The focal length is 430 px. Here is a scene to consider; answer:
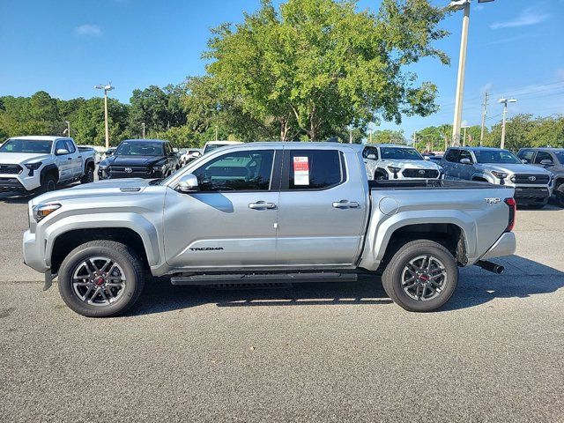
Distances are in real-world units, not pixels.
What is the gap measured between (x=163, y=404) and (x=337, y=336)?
5.87 ft

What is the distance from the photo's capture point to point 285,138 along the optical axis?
91.5ft

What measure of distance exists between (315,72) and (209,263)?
557 inches

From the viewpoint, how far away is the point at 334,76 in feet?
58.9

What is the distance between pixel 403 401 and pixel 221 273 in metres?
2.35

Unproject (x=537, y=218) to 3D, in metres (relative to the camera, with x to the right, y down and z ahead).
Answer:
(7.05, 0.18, 11.80)

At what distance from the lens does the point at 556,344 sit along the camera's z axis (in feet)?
13.2

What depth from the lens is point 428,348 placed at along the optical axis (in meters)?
3.90

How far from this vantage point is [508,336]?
4.18 m

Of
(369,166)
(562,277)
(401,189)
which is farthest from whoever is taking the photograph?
(369,166)

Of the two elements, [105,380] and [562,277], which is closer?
[105,380]

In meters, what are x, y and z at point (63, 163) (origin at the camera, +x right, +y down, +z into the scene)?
(-6.90, -1.52, 13.50)

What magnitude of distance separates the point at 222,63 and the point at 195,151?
6.61 m

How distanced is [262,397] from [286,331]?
117cm

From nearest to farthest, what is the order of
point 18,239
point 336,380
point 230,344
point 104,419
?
point 104,419 < point 336,380 < point 230,344 < point 18,239

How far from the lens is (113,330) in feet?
13.8

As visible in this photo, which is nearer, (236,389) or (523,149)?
(236,389)

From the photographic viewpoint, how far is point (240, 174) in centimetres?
473

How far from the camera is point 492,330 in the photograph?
170 inches

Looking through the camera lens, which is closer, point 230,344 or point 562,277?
point 230,344

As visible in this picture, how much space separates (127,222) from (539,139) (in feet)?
212

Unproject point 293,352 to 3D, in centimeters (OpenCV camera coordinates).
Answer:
(11, 126, 380)

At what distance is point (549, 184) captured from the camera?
12500 millimetres
